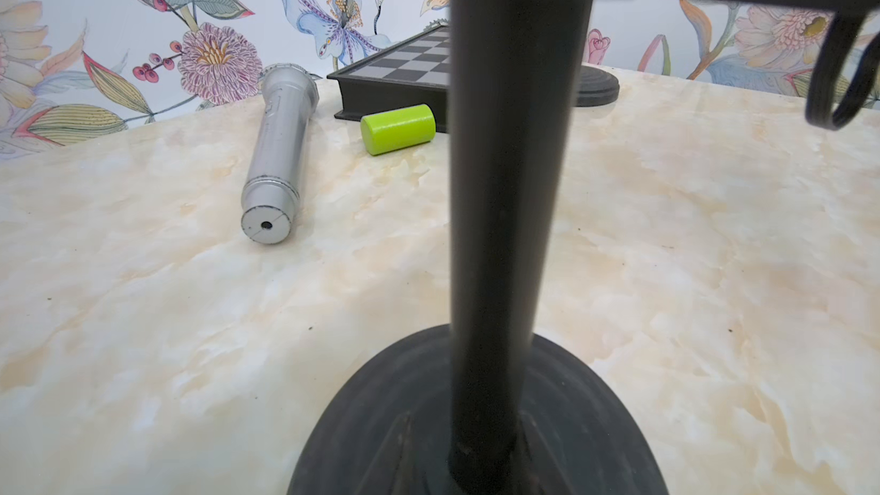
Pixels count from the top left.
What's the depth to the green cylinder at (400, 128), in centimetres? 30.4 cm
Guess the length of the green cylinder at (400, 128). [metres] 0.063 m
